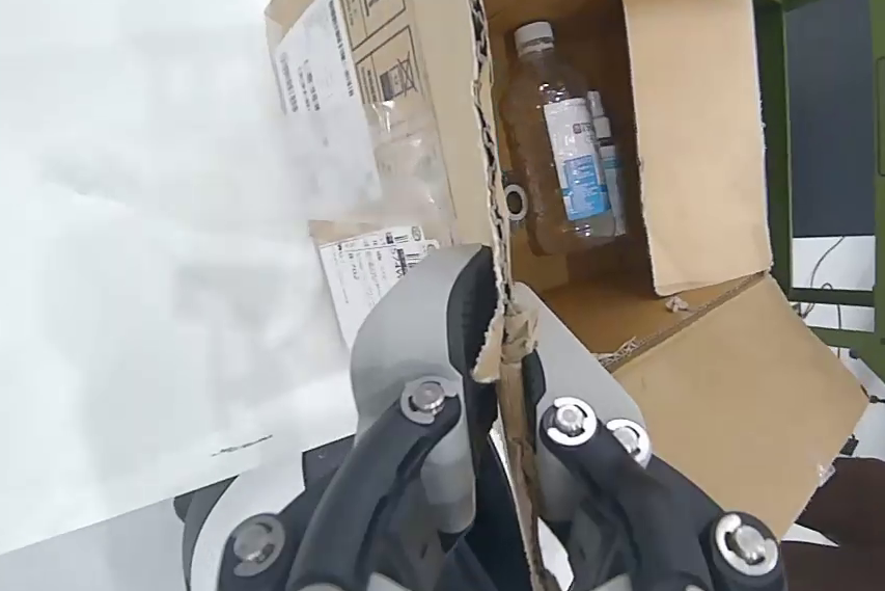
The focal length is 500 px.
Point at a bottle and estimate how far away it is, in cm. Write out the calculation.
Location: (545, 109)
Endpoints: (510, 146), (593, 128)
Size in pixels = √((593 − 510)² + (146 − 128)²) = 85 px
Physical size ≈ 6.3 cm
Depth = focal length × physical size / size in pixels = 500 × 6.3 / 85 = 37.1 cm
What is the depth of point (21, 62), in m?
0.238
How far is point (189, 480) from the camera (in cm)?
30.2
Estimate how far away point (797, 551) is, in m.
0.982
